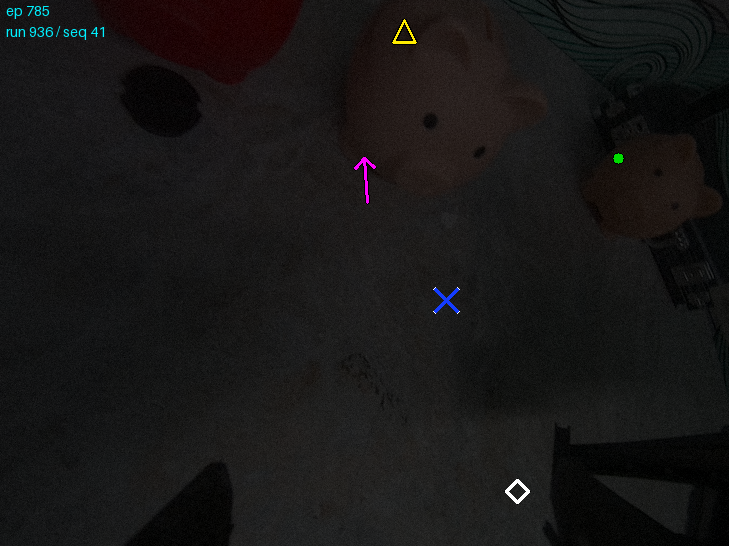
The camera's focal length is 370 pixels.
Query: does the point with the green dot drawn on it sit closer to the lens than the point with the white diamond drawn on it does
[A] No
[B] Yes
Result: [A] No
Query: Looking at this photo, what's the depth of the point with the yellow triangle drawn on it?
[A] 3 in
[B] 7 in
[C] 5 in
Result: [B] 7 in
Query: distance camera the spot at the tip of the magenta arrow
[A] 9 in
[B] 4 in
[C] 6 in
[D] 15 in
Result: [A] 9 in
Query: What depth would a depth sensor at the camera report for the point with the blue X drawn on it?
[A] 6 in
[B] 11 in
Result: [B] 11 in
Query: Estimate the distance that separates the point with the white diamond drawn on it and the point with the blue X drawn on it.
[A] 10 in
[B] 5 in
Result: [B] 5 in
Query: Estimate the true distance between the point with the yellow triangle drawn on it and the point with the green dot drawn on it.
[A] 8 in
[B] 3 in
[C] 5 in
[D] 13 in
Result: [D] 13 in
